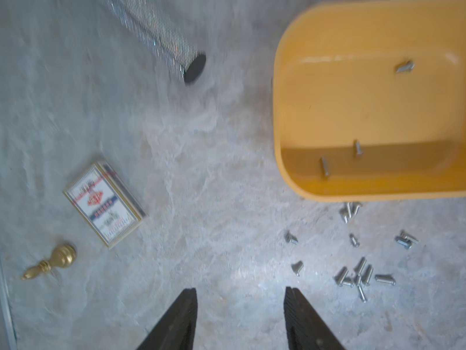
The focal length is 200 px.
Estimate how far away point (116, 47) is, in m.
0.233
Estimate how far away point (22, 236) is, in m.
0.265
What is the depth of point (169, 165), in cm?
25.0
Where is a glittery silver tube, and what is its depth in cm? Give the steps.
Location: (143, 18)
Edge pixels: (144, 44), (169, 18)
Size in the image = sqrt((169 - 144)**2 + (44 - 18)**2) = 36 px
True size ~ 3.6 cm
Distance from the camera = focal length * true size / size in the image = 200 * 3.6 / 36 = 20.0 cm
